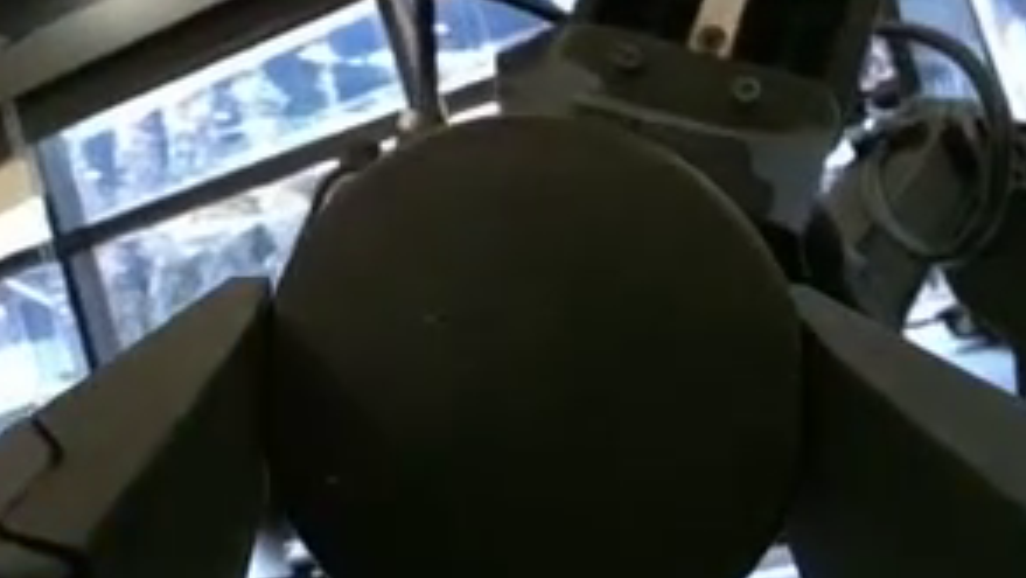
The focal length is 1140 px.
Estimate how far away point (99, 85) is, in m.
4.018
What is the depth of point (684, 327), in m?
0.094
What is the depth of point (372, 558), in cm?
9.3
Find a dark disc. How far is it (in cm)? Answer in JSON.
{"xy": [541, 327], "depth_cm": 9.5}
